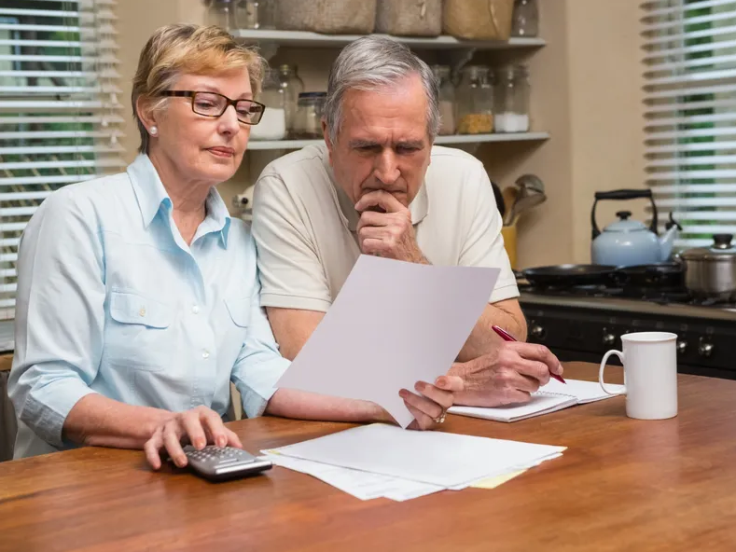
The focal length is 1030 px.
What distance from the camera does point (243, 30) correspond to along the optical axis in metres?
3.23

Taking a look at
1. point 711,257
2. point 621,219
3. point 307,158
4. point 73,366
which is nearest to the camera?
point 73,366

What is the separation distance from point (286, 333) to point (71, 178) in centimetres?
168

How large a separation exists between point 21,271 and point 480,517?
1027 millimetres

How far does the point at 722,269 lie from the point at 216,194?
1.64m

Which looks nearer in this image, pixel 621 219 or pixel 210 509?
pixel 210 509

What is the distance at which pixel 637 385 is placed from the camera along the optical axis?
5.39 ft

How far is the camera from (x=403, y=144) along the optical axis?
1995mm

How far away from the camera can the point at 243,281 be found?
6.57ft

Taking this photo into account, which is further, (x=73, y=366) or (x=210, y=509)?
(x=73, y=366)

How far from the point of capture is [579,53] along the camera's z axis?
3.86m

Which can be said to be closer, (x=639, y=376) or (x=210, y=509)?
(x=210, y=509)

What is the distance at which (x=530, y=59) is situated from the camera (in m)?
4.01

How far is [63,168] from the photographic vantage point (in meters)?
3.39

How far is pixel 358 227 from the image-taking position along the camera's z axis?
2.06m

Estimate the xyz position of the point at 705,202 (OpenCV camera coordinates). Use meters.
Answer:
(1.26, -0.27, 3.81)

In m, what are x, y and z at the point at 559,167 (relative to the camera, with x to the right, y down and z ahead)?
(0.73, -0.42, 3.94)

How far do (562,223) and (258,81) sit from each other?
2.13m

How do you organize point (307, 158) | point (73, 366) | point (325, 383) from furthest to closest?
point (307, 158) > point (73, 366) > point (325, 383)

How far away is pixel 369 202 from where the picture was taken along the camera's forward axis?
207 cm

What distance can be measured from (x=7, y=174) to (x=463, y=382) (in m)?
2.14

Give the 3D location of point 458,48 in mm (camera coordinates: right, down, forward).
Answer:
(348, -877, 3942)

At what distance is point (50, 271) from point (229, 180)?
174 centimetres
